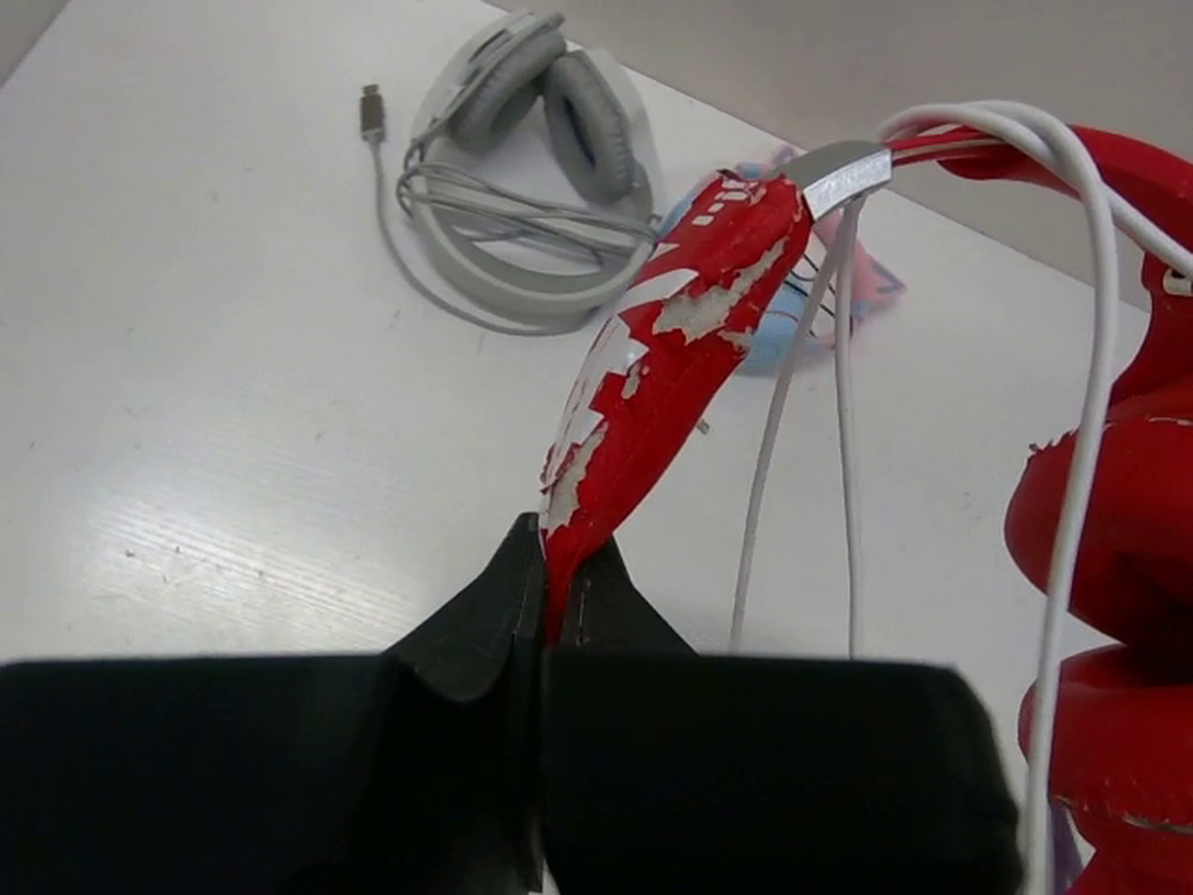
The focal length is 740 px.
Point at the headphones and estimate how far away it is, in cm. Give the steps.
Position in the image: (515, 64)
Opposite edges: (454, 286), (620, 68)
Apparent size = √((620 - 454)² + (286 - 68)²) = 274 px
Real size ≈ 20.0 cm
Distance = focal length × real size / apparent size = 740 × 20.0 / 274 = 54.0 cm
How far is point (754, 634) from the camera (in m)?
0.54
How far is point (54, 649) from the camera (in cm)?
41.6
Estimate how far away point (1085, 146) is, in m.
0.11
